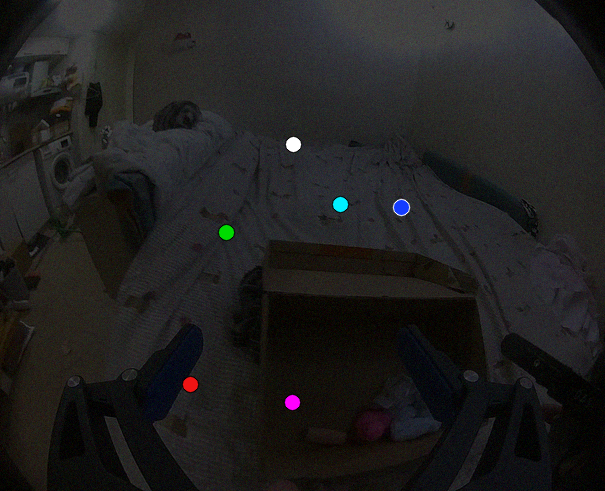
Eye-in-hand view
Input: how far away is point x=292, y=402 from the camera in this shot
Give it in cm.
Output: It's 25.7 cm away.
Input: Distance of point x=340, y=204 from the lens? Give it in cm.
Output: It's roughly 74.5 cm from the lens.
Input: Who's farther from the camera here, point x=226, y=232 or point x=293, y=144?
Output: Point x=293, y=144 is farther.
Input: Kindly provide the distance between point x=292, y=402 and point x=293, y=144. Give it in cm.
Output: About 124.4 cm.
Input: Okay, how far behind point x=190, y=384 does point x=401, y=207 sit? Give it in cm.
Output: by 57.2 cm
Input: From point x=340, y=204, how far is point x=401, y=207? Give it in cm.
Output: Just about 27.7 cm.
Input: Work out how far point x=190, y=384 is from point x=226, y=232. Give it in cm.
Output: ~38.2 cm
